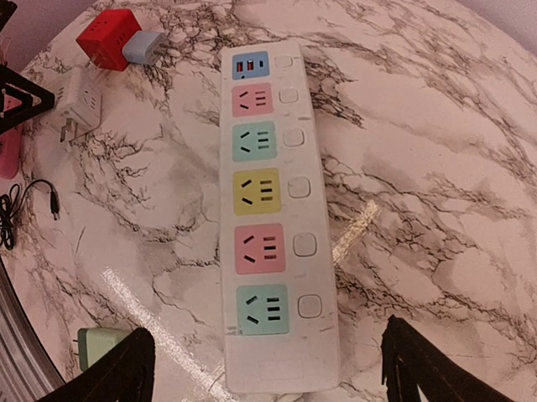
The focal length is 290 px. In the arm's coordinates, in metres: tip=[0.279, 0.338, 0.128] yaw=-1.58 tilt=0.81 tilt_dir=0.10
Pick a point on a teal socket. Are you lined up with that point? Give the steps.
Teal socket: at (263, 303)
Where the gripper would land if lowered vertically: (280, 324)
Offset right in the image ≈ -0.011 m
Offset up in the image ≈ 0.014 m
Image right, in the arm's axes = (cos(yaw), sin(yaw)) = (cos(-1.58), sin(-1.58)) = (-0.009, -1.000)
Image up, in the arm's axes = (-sin(yaw), cos(yaw)) = (1.000, -0.009)
Move = offset right · image right + offset up · image up = -0.011 · (-0.009, -1.000) + 0.014 · (1.000, -0.009) = (0.014, 0.011) m
Target = tip + move = (0.279, 0.338) + (0.014, 0.011) = (0.293, 0.349) m
Length of the move = √(0.014² + 0.011²) = 0.018 m
Lined up (within 0.02 m)? 0.018 < 0.02, so yes
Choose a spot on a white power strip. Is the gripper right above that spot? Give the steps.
White power strip: at (278, 280)
Where the gripper would land if lowered vertically: (280, 324)
Offset right in the image ≈ 0.000 m
Offset up in the image ≈ 0.030 m
Image right, in the arm's axes = (cos(yaw), sin(yaw)) = (cos(-1.58), sin(-1.58)) = (-0.009, -1.000)
Image up, in the arm's axes = (-sin(yaw), cos(yaw)) = (1.000, -0.009)
Move = offset right · image right + offset up · image up = 0.000 · (-0.009, -1.000) + 0.030 · (1.000, -0.009) = (0.030, 0.000) m
Target = tip + move = (0.279, 0.338) + (0.030, 0.000) = (0.309, 0.338) m
Length of the move = √(0.030² + 0.000²) = 0.030 m
Lined up (within 0.02 m)? 0.030 ≥ 0.02, so no
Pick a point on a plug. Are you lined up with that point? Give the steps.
Plug: at (75, 116)
Where the gripper would land if lowered vertically: (280, 324)
Offset right in the image ≈ -0.208 m
Offset up in the image ≈ 0.189 m
Image right, in the arm's axes = (cos(yaw), sin(yaw)) = (cos(-1.58), sin(-1.58)) = (-0.009, -1.000)
Image up, in the arm's axes = (-sin(yaw), cos(yaw)) = (1.000, -0.009)
Move = offset right · image right + offset up · image up = -0.208 · (-0.009, -1.000) + 0.189 · (1.000, -0.009) = (0.191, 0.206) m
Target = tip + move = (0.279, 0.338) + (0.191, 0.206) = (0.470, 0.544) m
Length of the move = √(0.191² + 0.206²) = 0.281 m
Lined up (within 0.02 m)? 0.281 ≥ 0.02, so no
